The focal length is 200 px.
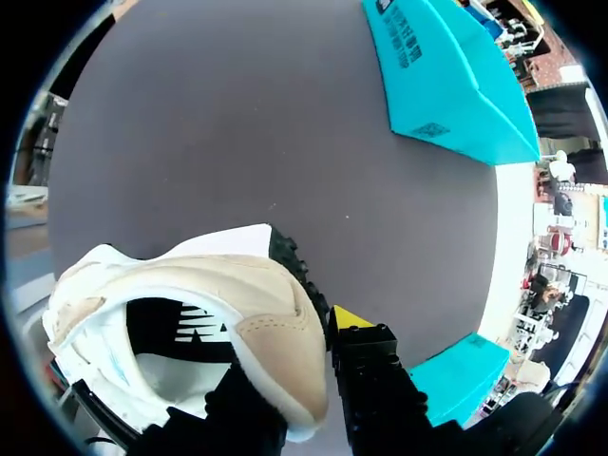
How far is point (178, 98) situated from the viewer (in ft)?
0.520

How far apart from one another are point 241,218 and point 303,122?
128 mm

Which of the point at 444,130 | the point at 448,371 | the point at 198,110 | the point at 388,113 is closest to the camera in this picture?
the point at 198,110

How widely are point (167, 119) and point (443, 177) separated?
0.395 metres

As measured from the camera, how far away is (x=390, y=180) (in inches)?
9.38

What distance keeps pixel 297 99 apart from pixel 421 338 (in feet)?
1.372

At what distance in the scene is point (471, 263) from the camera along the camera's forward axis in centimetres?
30.6

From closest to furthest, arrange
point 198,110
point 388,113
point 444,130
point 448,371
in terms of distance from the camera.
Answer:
point 198,110 < point 444,130 < point 388,113 < point 448,371

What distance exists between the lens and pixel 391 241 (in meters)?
0.248

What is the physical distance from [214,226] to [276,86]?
0.179 meters

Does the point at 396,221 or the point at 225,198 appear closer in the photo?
the point at 225,198

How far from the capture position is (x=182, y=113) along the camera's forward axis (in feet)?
0.540

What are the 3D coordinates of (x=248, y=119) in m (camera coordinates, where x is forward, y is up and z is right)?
(0.187, 0.127, -0.076)

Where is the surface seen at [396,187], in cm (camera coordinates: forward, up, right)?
(24.1, 6.0, 10.3)

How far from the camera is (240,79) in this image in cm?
17.6

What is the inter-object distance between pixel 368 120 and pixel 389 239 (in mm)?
158

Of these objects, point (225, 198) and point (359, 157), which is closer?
point (225, 198)

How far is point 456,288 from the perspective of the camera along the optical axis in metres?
0.300

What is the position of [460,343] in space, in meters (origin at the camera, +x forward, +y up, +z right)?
(0.327, -0.257, 0.335)

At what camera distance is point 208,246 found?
0.114m

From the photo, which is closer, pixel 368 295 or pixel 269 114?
pixel 269 114

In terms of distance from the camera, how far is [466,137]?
19.5 centimetres

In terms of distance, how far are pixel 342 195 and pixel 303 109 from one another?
0.112m
